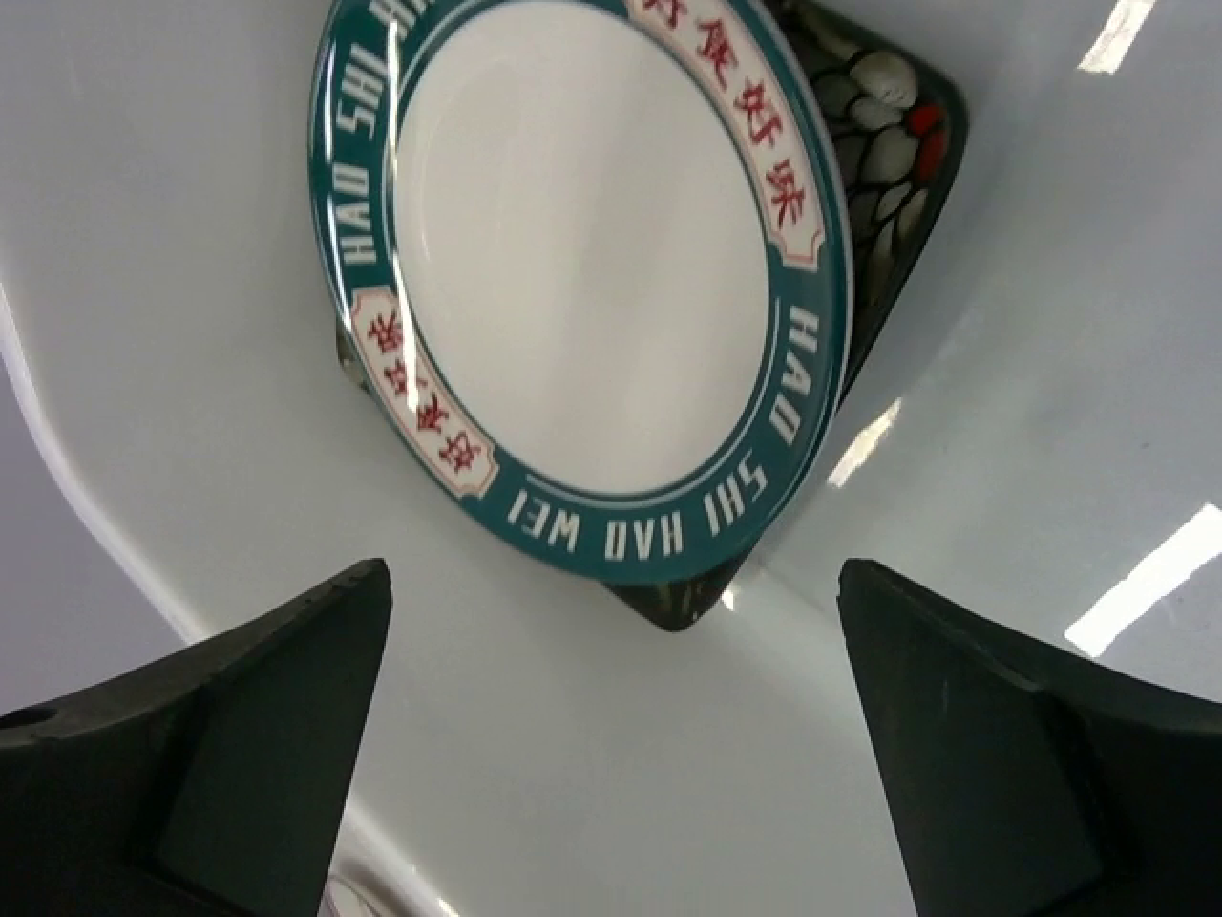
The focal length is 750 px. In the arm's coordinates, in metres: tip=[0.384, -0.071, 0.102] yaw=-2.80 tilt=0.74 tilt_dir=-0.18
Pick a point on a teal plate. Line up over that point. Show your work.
Teal plate: pixel (663, 533)
Going straight down, the gripper lands at: (846, 399)
Offset right in the image ≈ -0.032 m
Offset up in the image ≈ -0.036 m
Image right, in the arm's axes = (cos(yaw), sin(yaw)) = (cos(-2.80), sin(-2.80)) = (-0.942, -0.335)
Image up, in the arm's axes = (-sin(yaw), cos(yaw)) = (0.335, -0.942)
Move = offset right * image right + offset up * image up = -0.032 * (-0.942, -0.335) + (-0.036) * (0.335, -0.942) = (0.018, 0.045) m
Target = tip + move = (0.384, -0.071) + (0.018, 0.045) = (0.402, -0.026) m
Length of the move = sqrt(0.018^2 + 0.045^2) = 0.048 m
Lined up before moving (within 0.02 m)? 0.048 >= 0.02, so no
